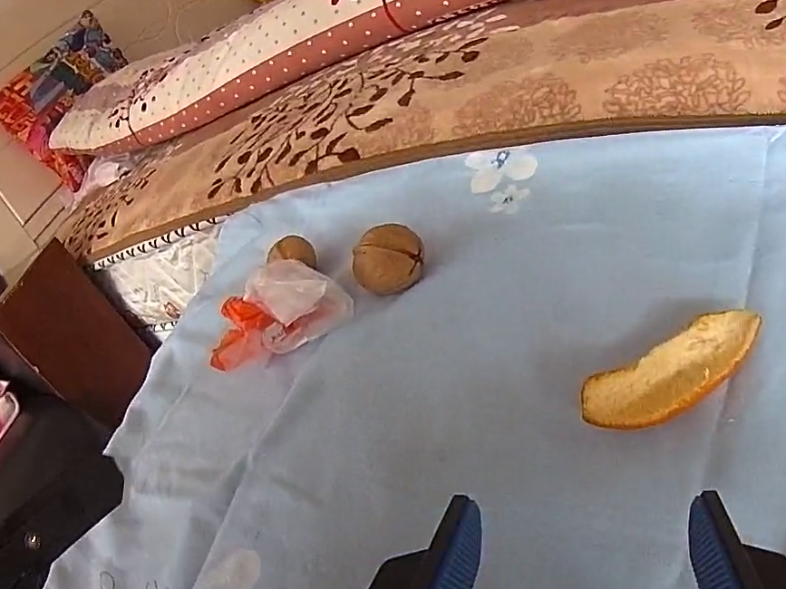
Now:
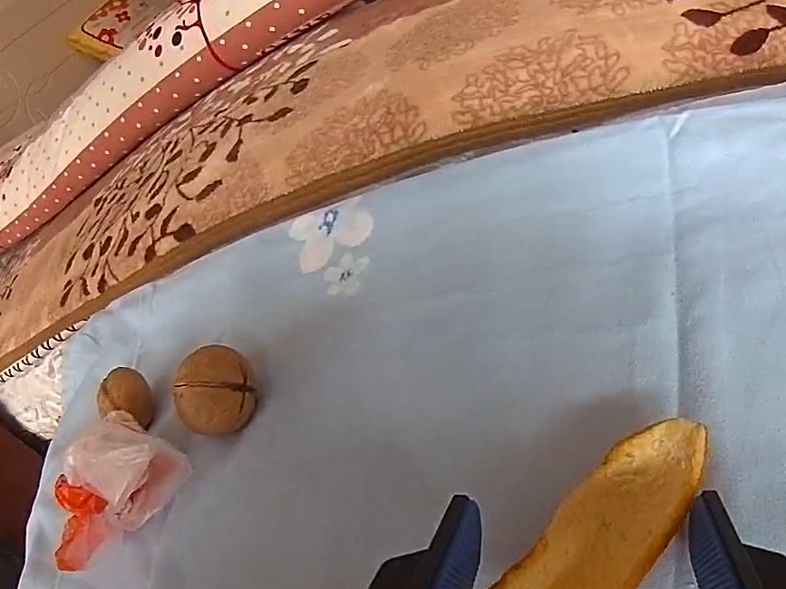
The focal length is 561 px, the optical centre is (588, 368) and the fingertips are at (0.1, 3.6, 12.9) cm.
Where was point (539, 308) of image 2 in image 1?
[654, 241]
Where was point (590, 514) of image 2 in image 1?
[670, 356]
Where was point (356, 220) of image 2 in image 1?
[523, 161]
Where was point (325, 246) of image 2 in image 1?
[494, 176]
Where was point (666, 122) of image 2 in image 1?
[768, 132]
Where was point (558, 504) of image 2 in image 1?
[650, 347]
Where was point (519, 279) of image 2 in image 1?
[643, 220]
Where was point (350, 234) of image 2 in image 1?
[516, 170]
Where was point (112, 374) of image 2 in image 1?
[285, 239]
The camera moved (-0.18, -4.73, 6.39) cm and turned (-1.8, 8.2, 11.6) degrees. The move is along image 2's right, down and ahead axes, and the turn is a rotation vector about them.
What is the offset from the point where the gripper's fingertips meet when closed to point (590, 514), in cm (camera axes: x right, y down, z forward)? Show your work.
In image 1: (670, 356)
Lens distortion: small
Without the rotation = (670, 356) rotated by (1.8, -8.2, -11.6) degrees = (584, 331)
Shift in y = 331 - 514 = -183 px
Pixels from centre = 331 - 368 = -37 px
Depth = (focal length · move down - pixels from centre · move ahead) / shift = (561 · (-4.73) - (-37) · 6.39) / (-183) = (-2653.53 - (-236.43)) / (-183) = -2417.1 / (-183) = 13.2 cm
Right of the camera = (x - centre x) · depth / focal length = (590 - 588) · 13.2 / 561 = 0.0 cm
Down from the camera = (y - centre y) · depth / focal length = (514 - 368) · 13.2 / 561 = 3.4 cm
From the fingertips = (right, down, depth) - fingertips = (0.0, 3.4, 13.2) - (0.1, 3.6, 12.9) = (-0.1, -0.2, 0.3) cm
Between the fingers? yes
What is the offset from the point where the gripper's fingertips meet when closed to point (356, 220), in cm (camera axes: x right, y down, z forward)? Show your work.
In image 1: (523, 161)
Lens distortion: significant, but it mostly cancels in the depth
Without the rotation = (523, 161) rotated by (1.8, -8.2, -11.6) degrees = (394, 160)
Shift in y = 160 - 220 = -60 px
Pixels from centre = 160 - 368 = -208 px
Depth = (focal length · move down - pixels from centre · move ahead) / shift = (561 · (-4.73) - (-208) · 6.39) / (-60) = (-2653.53 - (-1329.12)) / (-60) = -1324.41 / (-60) = 22.1 cm
Right of the camera ≈ -9.9 cm
Down from the camera ≈ -6.4 cm
From the fingertips = (right, down, depth) - fingertips = (-9.9, -6.4, 22.1) - (0.1, 3.6, 12.9) = (-10.0, -10.0, 9.2) cm
Between the fingers? no
